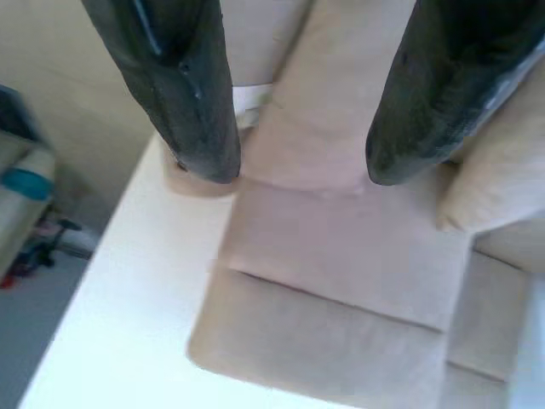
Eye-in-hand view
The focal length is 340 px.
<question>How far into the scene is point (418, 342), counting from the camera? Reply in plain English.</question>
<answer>The camera sees point (418, 342) at a depth of 78.9 centimetres.</answer>
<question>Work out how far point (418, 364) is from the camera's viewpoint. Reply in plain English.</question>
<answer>The distance from the camera to point (418, 364) comes out to 77.5 centimetres.</answer>
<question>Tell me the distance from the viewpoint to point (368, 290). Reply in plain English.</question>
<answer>Point (368, 290) appears at a camera distance of 78.3 centimetres.</answer>
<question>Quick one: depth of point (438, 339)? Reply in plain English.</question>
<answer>Point (438, 339) has a depth from the camera of 80.3 centimetres.</answer>
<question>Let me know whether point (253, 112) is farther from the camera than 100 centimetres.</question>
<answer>No</answer>
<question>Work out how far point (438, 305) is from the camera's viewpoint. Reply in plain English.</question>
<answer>Relative to the camera, point (438, 305) sits at a depth of 81.2 centimetres.</answer>
